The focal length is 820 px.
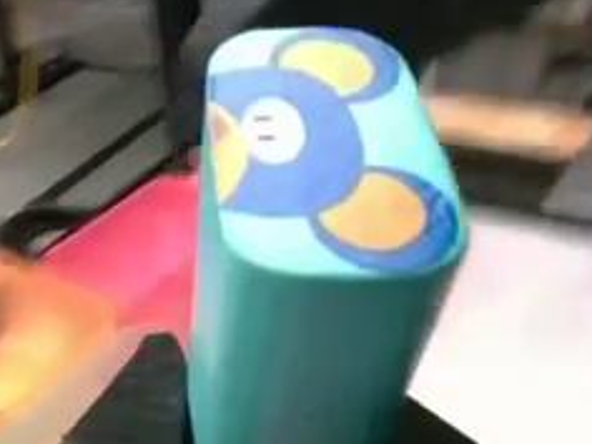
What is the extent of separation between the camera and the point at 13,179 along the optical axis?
251.7 cm

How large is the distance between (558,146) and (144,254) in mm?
339

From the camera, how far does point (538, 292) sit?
536 mm

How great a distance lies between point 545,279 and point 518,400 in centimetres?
11.3

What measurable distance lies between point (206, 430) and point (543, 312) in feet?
1.56

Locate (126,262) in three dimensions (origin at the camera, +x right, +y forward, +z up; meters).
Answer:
(-0.110, 0.516, -0.026)

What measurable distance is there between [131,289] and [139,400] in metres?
0.46

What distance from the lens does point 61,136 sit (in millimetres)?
2754

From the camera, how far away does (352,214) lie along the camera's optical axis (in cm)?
5.5

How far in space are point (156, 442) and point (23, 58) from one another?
3261mm

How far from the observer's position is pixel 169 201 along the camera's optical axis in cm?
54.1

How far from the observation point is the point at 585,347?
49.1cm

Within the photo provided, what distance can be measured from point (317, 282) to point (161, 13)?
1953 millimetres

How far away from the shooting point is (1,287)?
472 millimetres

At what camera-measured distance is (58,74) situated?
10.855ft

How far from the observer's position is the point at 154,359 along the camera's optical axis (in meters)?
0.10

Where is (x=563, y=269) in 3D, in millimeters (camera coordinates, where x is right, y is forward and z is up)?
(166, 556, -31)

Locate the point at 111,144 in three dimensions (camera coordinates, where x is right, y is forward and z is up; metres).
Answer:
(-0.624, 2.687, 0.263)
